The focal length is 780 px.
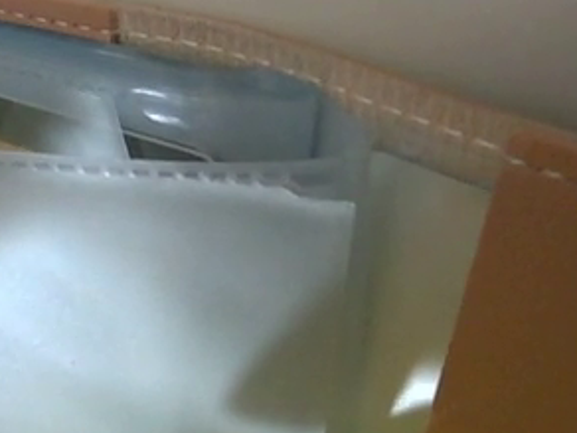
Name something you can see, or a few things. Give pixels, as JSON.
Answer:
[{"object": "raised clear sleeve", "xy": [113, 301]}]

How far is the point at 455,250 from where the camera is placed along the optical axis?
2.94 inches

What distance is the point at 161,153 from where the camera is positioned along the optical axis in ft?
0.27

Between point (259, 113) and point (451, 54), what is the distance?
1.8cm

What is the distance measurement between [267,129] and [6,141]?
3.7 centimetres

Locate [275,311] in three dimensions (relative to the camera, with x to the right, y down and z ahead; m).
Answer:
(-0.002, 0.010, 0.085)

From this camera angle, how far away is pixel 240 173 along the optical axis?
0.255 feet

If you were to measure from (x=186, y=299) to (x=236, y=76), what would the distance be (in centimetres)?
2.7

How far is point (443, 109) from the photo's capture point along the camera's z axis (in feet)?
0.23

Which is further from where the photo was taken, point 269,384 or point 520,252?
point 269,384

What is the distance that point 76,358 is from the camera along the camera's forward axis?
9.9 cm

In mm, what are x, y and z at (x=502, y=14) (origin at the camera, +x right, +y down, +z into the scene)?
(17, -16, 65)

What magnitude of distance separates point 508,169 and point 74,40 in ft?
0.16

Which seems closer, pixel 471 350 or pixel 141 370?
pixel 471 350

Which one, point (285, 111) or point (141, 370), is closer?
point (285, 111)

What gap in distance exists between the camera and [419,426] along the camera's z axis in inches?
3.39

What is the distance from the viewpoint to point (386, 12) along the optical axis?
0.229 feet

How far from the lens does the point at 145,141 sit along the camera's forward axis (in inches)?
3.19
